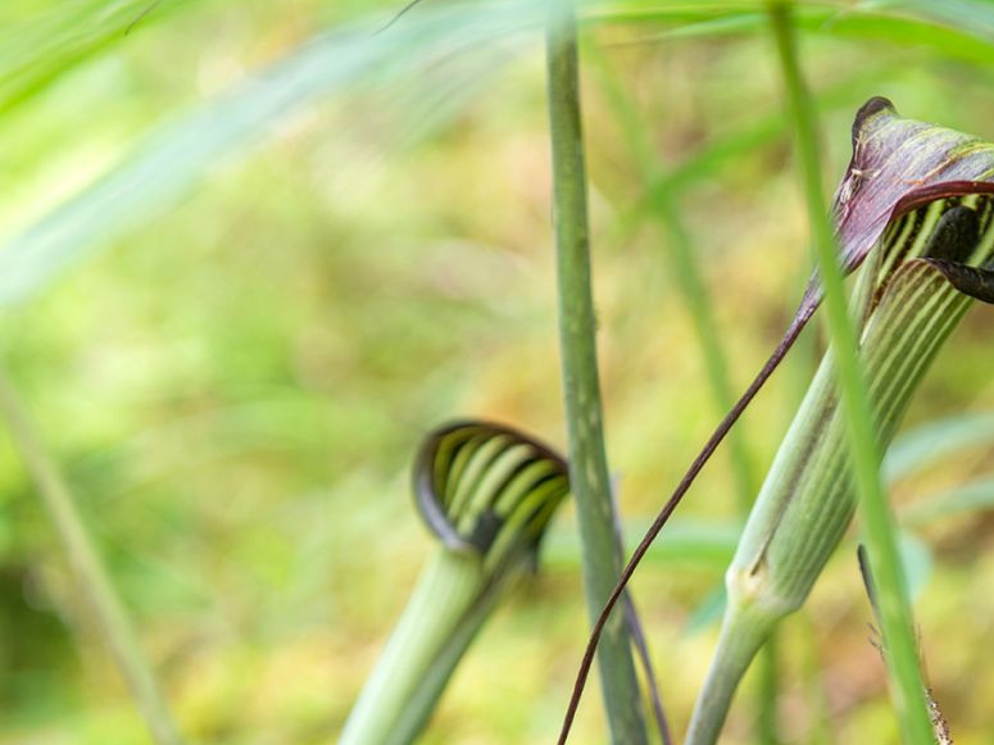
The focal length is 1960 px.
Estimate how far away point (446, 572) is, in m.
0.456
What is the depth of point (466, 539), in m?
0.450
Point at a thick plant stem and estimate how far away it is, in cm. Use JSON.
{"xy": [594, 586], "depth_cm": 41.2}
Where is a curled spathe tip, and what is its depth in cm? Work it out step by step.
Position in the image: (486, 486)
Edges: (412, 473), (563, 499)
Span in pixels = √((563 - 412)² + (499 - 473)²) = 153 px
Real span ≈ 3.6 cm
Distance from the camera = focal length × real span / span in pixels = 1960 × 3.6 / 153 = 46.1 cm
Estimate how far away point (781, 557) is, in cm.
37.7
